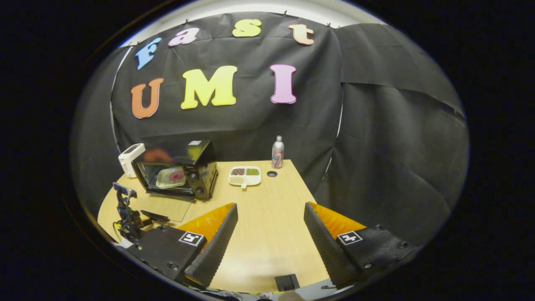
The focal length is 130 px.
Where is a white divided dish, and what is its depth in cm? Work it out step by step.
Pixel: (244, 180)
Edge pixels: (228, 177), (261, 177)
Apparent size = 261 - 228 = 33 px
Physical size ≈ 15.9 cm
Depth = focal length · physical size / apparent size = 130 · 15.9 / 33 = 62.6 cm
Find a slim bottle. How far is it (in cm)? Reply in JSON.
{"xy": [277, 151], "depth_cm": 66.2}
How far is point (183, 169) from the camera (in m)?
0.39
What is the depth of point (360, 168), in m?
0.64
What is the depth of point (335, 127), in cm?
82.5
